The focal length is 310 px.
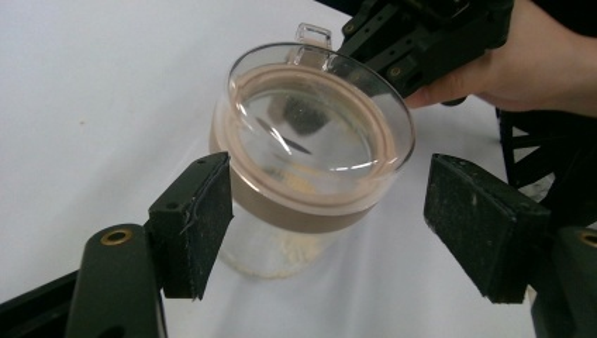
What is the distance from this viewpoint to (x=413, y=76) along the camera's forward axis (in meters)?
0.167

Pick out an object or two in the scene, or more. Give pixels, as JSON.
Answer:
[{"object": "clear jar", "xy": [282, 247]}]

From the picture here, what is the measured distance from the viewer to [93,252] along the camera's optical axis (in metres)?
0.062

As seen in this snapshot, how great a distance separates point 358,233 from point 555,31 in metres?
0.171

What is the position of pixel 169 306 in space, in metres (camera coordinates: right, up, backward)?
(-0.067, -0.071, -0.158)

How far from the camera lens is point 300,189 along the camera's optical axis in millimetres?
117

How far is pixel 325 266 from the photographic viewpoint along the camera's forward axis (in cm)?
19.4

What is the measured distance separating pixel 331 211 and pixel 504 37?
0.131 m

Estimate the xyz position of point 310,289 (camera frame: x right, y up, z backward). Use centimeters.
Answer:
(0.7, -7.2, -18.4)

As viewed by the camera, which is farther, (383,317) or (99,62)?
(99,62)

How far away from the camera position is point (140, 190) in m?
0.187

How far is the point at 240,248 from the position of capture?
18.3cm

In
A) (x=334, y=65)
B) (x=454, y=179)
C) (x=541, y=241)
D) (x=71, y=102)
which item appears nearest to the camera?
(x=541, y=241)

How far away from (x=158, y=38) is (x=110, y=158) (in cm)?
12.7

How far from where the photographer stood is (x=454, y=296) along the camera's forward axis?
0.208 meters

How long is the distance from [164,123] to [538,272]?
0.220 metres

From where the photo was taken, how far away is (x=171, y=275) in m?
0.071

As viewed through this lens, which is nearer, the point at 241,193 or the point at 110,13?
the point at 241,193
